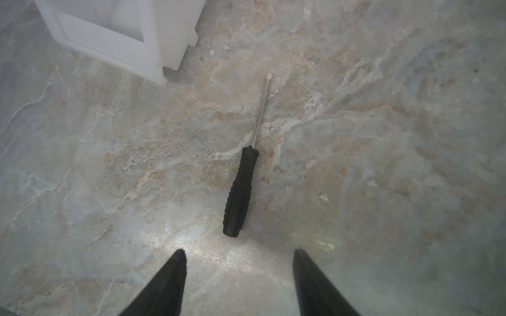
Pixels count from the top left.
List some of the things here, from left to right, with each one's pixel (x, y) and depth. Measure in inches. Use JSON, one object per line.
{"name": "white plastic bin", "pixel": [174, 45], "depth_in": 6.3}
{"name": "black screwdriver", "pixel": [237, 204], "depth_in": 6.0}

